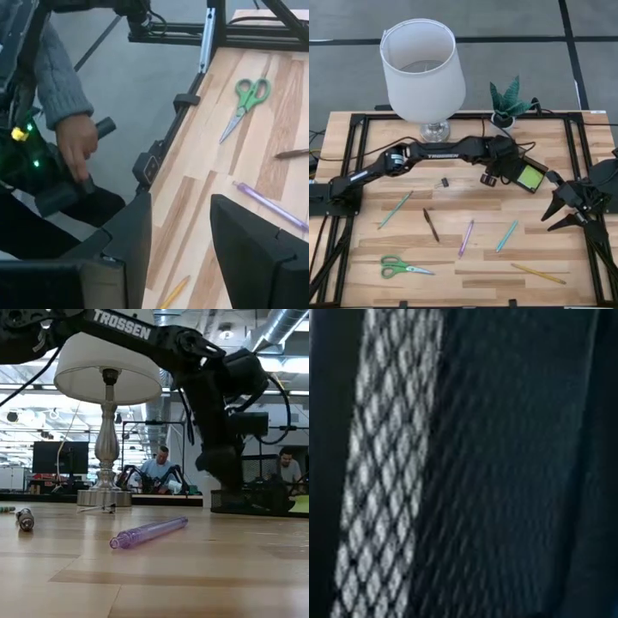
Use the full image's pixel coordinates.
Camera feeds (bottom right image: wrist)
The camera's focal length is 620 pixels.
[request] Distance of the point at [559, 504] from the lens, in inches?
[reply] It's roughly 5.1in from the lens.
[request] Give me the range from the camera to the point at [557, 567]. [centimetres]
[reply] Looks like 13.0cm.
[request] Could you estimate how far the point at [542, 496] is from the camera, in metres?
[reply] It's 0.128m away.
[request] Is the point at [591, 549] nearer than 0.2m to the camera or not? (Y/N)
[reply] Y
